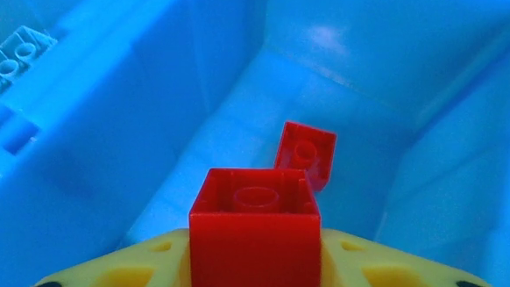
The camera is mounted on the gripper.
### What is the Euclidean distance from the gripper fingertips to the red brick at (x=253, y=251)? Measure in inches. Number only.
0.5

